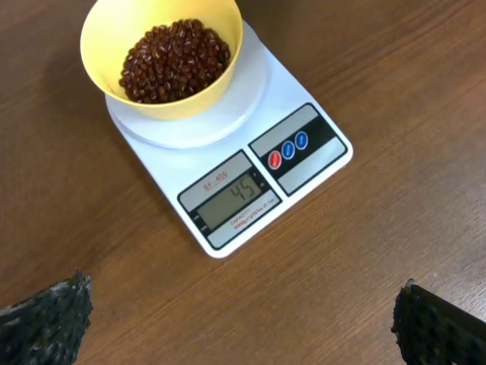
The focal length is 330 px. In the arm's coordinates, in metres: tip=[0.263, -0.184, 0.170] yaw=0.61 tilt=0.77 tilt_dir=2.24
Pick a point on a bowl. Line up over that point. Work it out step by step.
Bowl: at (163, 58)
Spot straight below the gripper: (257, 294)
Gap right in the picture ~ -0.077 m
Gap up in the picture ~ 0.185 m
Picture right, in the arm's axes = (cos(yaw), sin(yaw)) = (cos(0.61), sin(0.61)) = (0.820, 0.573)
Picture up, in the arm's axes = (-sin(yaw), cos(yaw)) = (-0.573, 0.820)
Move = gap right * picture right + gap up * picture up = -0.077 * (0.820, 0.573) + 0.185 * (-0.573, 0.820) = (-0.169, 0.108) m
Target = tip + move = (0.263, -0.184) + (-0.169, 0.108) = (0.094, -0.076) m
Length of the move = sqrt((-0.169)**2 + 0.108**2) = 0.201 m
Lined up to begin with (within 0.02 m)? 0.201 >= 0.02, so no
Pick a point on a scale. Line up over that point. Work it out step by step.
Scale: at (226, 161)
Spot straight below the gripper: (257, 294)
Gap right in the picture ~ -0.025 m
Gap up in the picture ~ 0.105 m
Picture right, in the arm's axes = (cos(yaw), sin(yaw)) = (cos(0.61), sin(0.61)) = (0.820, 0.573)
Picture up, in the arm's axes = (-sin(yaw), cos(yaw)) = (-0.573, 0.820)
Move = gap right * picture right + gap up * picture up = -0.025 * (0.820, 0.573) + 0.105 * (-0.573, 0.820) = (-0.081, 0.072) m
Target = tip + move = (0.263, -0.184) + (-0.081, 0.072) = (0.182, -0.112) m
Length of the move = sqrt((-0.081)**2 + 0.072**2) = 0.108 m
Lined up to begin with (within 0.02 m)? 0.108 >= 0.02, so no
